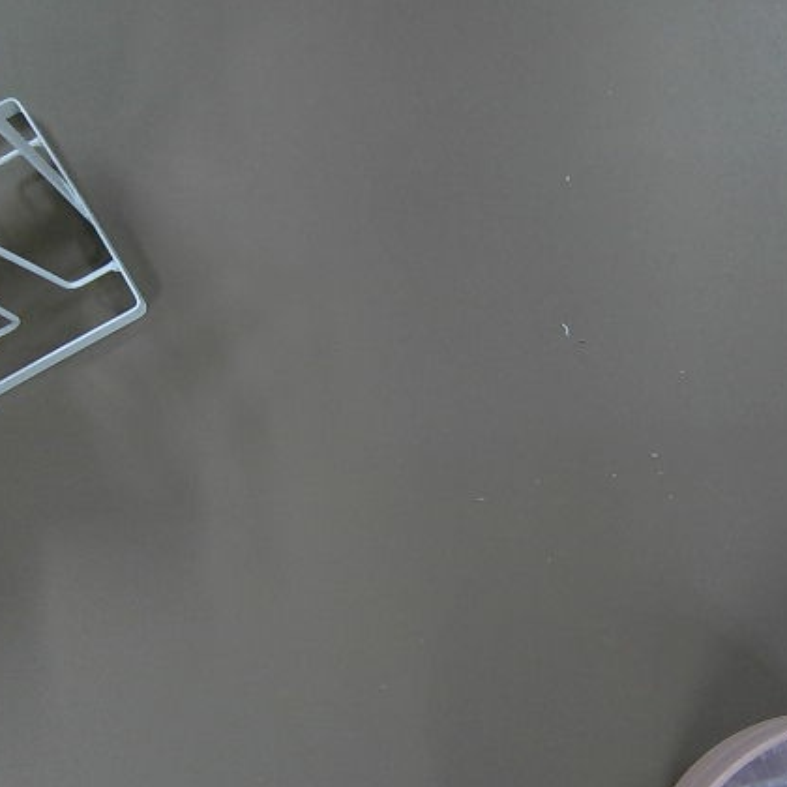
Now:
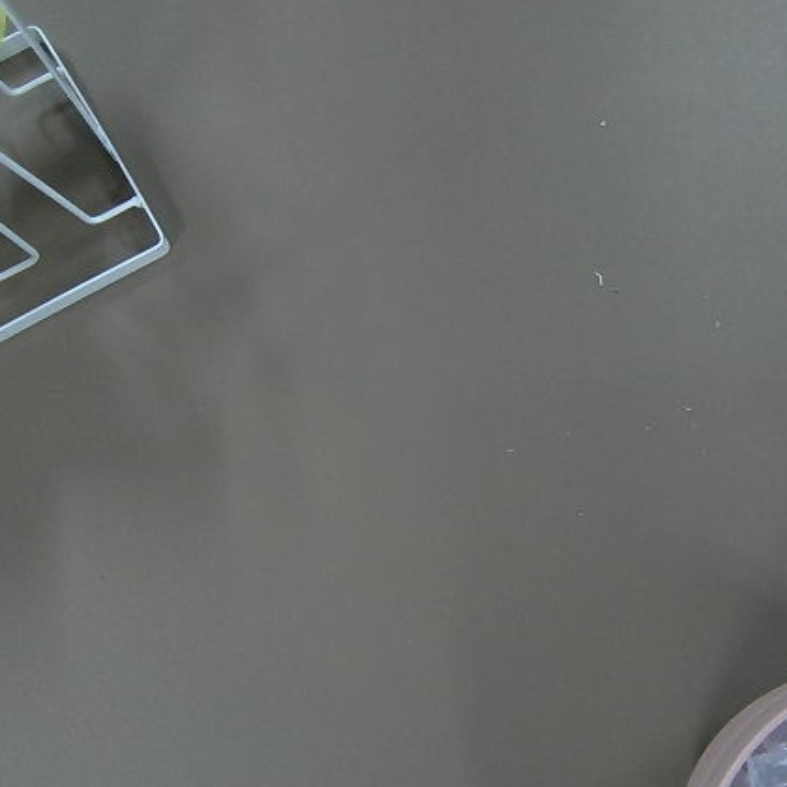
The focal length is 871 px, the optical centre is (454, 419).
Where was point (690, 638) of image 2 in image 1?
[659, 679]
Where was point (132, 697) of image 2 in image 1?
[115, 747]
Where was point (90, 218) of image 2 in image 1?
[69, 283]
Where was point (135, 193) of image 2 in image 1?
[112, 258]
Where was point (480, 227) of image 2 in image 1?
[449, 282]
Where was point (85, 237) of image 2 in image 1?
[64, 300]
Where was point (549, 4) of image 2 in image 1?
[514, 62]
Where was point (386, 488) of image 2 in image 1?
[360, 538]
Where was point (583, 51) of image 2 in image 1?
[548, 107]
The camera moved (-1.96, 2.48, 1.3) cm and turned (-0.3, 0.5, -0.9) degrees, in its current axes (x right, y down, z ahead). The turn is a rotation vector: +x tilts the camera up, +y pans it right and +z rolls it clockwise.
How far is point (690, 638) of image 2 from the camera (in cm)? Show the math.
Match in image 1: (659, 679)
Lens distortion: small
Without the rotation = (659, 679) rotated by (0.3, -0.5, 0.9) degrees = (647, 677)
Shift in x = 647 - 690 = -43 px
Pixels from centre = 647 - 454 = 193 px
Depth = (focal length · move right - pixels from centre · move ahead) / shift = (871 · (-1.96) - 193 · 1.3) / (-43) = (-1707.16 - 250.9) / (-43) = -1958.06 / (-43) = 45.5 cm
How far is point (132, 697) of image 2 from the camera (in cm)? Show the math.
Match in image 1: (115, 747)
Lens distortion: small
Without the rotation = (115, 747) rotated by (0.3, -0.5, 0.9) degrees = (102, 738)
Shift in y = 738 - 697 = 41 px
Pixels from centre = 738 - 419 = 319 px
Depth = (focal length · move down - pixels from centre · move ahead) / shift = (871 · 2.48 - 319 · 1.3) / 41 = (2160.08 - 414.7) / 41 = 1745.38 / 41 = 42.6 cm
